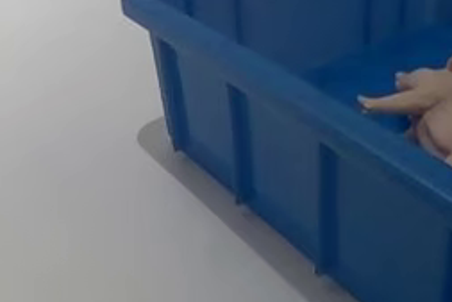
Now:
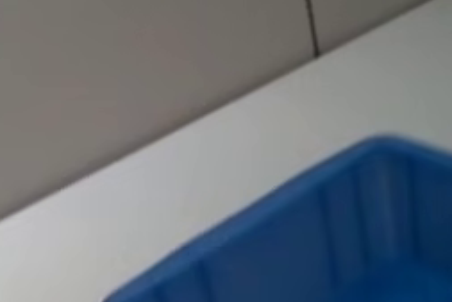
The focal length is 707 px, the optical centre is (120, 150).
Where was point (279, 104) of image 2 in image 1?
out of view
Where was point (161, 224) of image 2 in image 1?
out of view
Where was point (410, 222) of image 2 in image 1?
out of view
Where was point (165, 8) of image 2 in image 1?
out of view
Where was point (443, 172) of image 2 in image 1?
out of view
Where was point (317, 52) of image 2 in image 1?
out of view
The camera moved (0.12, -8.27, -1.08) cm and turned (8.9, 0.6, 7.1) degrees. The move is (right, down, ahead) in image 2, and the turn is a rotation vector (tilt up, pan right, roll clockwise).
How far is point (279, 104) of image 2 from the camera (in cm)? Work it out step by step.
In image 1: out of view, so can't triangulate
Depth by eye ≈ 59.1 cm
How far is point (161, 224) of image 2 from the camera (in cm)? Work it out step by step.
In image 1: out of view, so can't triangulate
Depth by eye ≈ 47.6 cm
